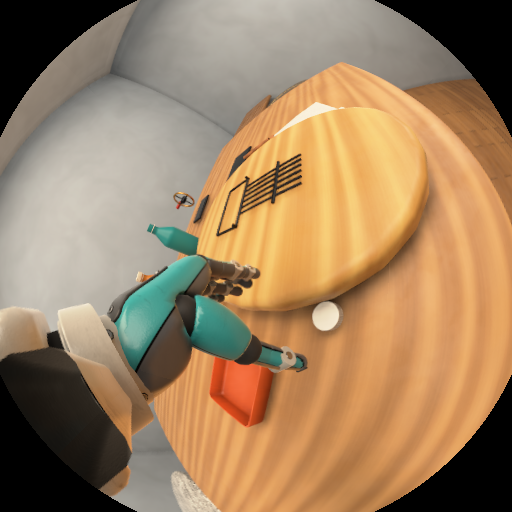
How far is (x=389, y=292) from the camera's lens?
0.421ft

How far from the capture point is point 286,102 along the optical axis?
53.5 cm

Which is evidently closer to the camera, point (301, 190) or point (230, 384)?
point (301, 190)

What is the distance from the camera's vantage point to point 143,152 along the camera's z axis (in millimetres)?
1087

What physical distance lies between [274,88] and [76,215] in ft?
7.017

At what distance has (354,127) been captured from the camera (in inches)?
6.50

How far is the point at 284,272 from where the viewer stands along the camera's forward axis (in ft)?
0.605

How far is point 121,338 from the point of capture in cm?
3.2

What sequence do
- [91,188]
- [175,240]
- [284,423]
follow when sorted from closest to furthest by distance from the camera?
[284,423]
[175,240]
[91,188]

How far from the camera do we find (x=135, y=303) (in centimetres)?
4.1

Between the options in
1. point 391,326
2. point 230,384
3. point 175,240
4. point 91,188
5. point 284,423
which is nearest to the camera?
point 391,326

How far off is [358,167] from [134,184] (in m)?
1.491

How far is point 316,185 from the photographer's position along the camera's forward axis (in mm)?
190

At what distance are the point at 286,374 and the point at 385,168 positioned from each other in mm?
263

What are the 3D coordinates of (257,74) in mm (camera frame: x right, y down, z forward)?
(15, -1846, 1015)

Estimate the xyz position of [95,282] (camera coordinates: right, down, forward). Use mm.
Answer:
(-1094, 181, 781)

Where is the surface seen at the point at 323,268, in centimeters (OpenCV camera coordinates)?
(6.3, 1.2, 15.0)

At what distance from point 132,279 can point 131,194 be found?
0.659m

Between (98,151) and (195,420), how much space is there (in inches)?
71.65

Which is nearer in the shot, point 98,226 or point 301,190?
point 301,190

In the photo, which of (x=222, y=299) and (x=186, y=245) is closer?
(x=222, y=299)

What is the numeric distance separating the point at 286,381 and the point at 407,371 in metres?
0.143

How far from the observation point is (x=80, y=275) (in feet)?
2.309
